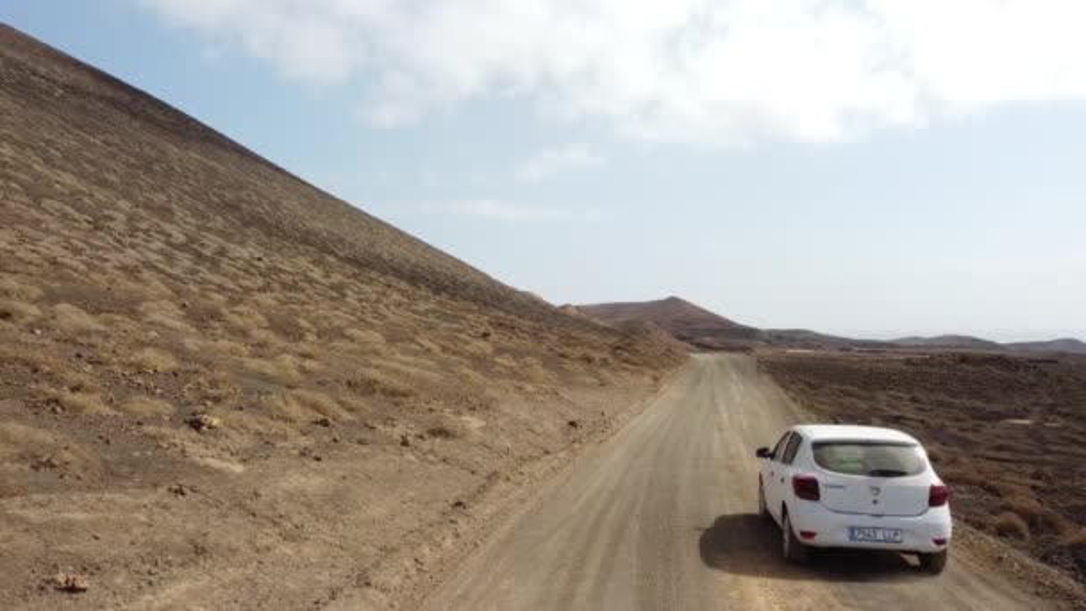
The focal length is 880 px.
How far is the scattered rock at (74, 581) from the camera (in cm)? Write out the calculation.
Opposite edges: (53, 578), (89, 587)
Physical size ≈ 37.7 cm
Size in pixels = √((89 - 53)² + (587 - 578)²) = 37 px
Distance = focal length · physical size / size in pixels = 880 · 37.7 / 37 = 896.6 cm
